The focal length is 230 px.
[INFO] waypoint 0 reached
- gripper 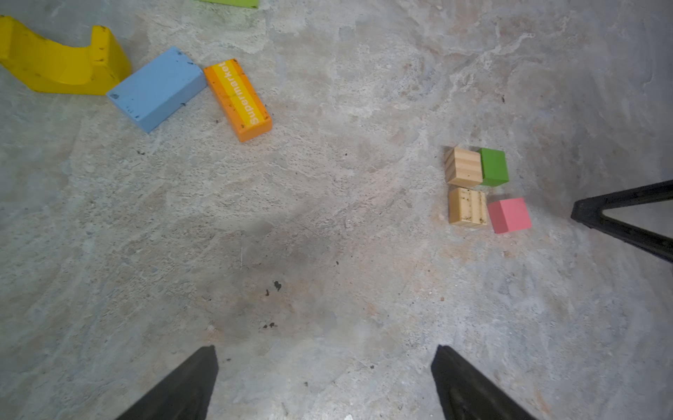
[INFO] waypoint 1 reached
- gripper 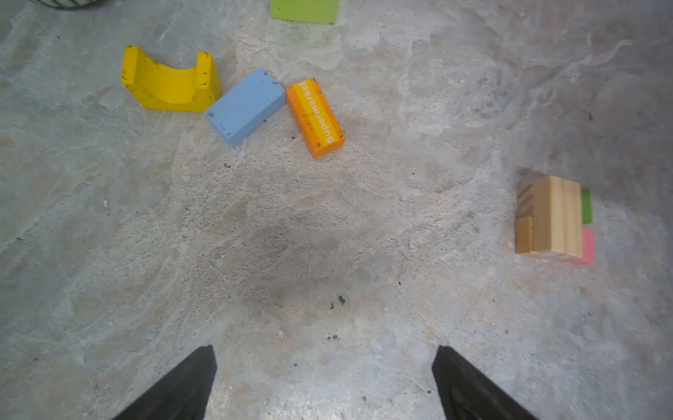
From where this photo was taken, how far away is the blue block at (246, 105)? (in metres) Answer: 0.187
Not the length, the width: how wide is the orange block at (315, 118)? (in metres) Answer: 0.030
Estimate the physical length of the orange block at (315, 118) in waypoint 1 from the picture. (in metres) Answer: 0.061
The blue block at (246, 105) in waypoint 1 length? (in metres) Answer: 0.062
